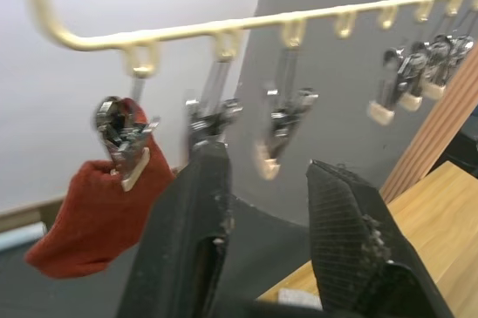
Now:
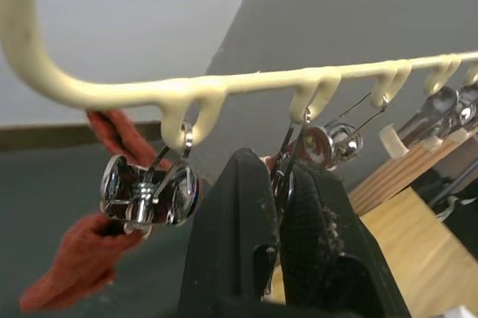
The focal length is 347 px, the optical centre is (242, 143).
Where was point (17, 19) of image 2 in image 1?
moved
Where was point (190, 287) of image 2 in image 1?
on the gripper
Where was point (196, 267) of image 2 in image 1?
on the gripper
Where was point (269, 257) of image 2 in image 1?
on the gripper
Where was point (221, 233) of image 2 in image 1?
on the gripper
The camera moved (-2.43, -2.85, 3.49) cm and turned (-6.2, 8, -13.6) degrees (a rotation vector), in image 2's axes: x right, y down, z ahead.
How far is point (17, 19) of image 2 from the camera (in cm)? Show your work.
Match in image 1: it moved, so can't triangulate
Depth ~ 6.4 cm
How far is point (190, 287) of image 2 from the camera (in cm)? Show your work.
Match in image 1: it moves with the camera, so can't triangulate
Depth ~ 6.3 cm
